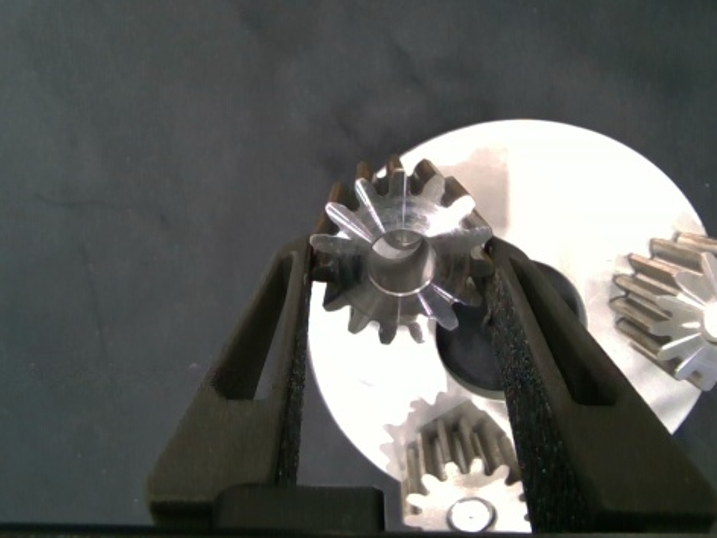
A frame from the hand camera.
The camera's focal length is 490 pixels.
Out of the spot at (327,452) and the white disc seen at (584,178), closest to the camera is the white disc seen at (584,178).
Out of the spot at (380,190) and the spot at (660,140), closest to the camera is the spot at (380,190).
Out of the spot at (216,474) and the spot at (660,310), closest to the camera is the spot at (216,474).
Out of the spot at (473,122) and the spot at (375,236), closest to the camera is the spot at (375,236).
The Euclidean distance from the white disc seen at (584,178) to the spot at (375,236) measures 8.4 cm.
